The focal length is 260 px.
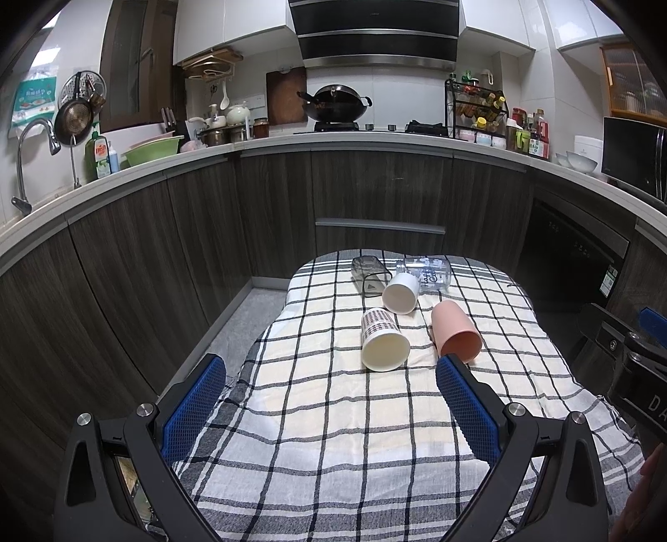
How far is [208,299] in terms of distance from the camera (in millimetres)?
1023

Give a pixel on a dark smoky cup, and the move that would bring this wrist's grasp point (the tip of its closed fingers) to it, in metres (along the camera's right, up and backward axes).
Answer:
(369, 274), offset (0.080, 0.051, -0.402)

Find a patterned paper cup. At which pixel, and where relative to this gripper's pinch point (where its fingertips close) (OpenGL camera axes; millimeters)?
(382, 338), offset (73, -44, -219)

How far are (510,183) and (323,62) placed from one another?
122.8cm

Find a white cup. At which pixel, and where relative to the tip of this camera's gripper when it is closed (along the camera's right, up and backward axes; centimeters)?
(400,292), offset (13.1, 1.5, -34.1)

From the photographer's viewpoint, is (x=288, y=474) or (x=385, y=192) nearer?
(x=288, y=474)

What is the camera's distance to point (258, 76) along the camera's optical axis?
48.46 inches

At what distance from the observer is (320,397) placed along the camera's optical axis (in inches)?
13.27

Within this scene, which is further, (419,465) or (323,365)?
(323,365)

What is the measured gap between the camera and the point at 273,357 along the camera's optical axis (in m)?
0.406

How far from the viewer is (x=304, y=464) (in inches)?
9.63

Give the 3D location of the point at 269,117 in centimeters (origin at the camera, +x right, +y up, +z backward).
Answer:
(-40.2, 107.9, -139.4)

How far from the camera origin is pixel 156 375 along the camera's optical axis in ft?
2.302

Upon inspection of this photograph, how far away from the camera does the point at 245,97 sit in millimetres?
1325

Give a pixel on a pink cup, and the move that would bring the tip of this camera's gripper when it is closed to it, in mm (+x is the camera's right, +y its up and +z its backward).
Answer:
(455, 333), offset (182, -40, -210)

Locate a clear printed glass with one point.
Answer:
[429, 274]

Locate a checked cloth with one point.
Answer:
[333,437]

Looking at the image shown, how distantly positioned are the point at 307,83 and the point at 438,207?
45.01 inches

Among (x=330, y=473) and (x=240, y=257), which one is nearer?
(x=330, y=473)

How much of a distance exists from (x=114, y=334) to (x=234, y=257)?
734 millimetres

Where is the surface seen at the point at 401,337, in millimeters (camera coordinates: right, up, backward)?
(100, -78, -349)

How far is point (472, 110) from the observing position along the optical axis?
40.10 inches

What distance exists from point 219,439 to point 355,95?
4.347 feet
